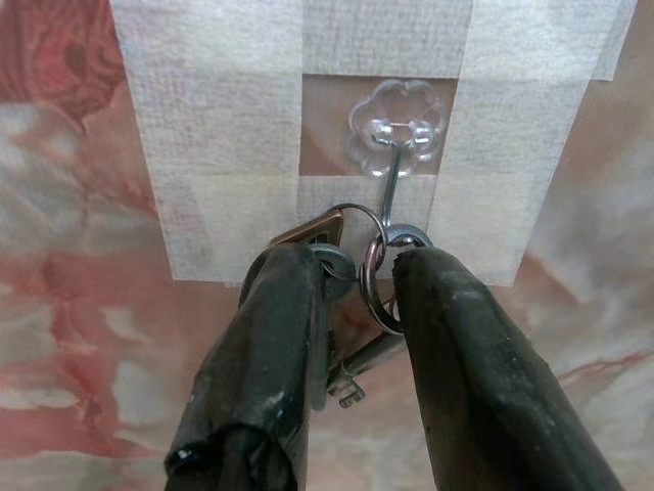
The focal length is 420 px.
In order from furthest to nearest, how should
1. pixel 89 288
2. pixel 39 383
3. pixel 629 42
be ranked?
pixel 39 383 > pixel 89 288 > pixel 629 42

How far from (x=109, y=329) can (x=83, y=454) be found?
0.244 feet

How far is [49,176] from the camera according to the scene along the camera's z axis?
0.322ft

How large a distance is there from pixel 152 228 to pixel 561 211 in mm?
114

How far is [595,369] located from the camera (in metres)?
0.175

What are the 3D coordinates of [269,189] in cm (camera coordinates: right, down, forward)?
(-1.4, -1.3, 10.4)

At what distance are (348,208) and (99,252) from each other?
0.069 m

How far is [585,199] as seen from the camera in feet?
0.380

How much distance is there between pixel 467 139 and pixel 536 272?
0.058m

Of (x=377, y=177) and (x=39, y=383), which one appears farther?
(x=39, y=383)

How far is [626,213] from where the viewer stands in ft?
0.401

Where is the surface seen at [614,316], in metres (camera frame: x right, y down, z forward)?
(0.111, 0.029, 0.154)

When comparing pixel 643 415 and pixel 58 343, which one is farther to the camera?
pixel 643 415

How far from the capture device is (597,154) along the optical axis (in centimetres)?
10.7

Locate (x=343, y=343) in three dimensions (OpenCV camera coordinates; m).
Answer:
(0.007, 0.034, 0.133)

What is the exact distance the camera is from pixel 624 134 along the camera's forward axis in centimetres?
10.5

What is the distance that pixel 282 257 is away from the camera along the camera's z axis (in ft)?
0.325

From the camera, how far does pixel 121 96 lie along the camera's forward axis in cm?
8.9

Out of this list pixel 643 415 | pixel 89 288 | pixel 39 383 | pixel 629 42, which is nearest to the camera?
pixel 629 42

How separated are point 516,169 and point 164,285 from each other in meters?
0.103

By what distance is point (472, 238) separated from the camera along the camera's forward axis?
0.119m

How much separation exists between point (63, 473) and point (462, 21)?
0.215 meters

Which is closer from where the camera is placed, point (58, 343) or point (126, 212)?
point (126, 212)
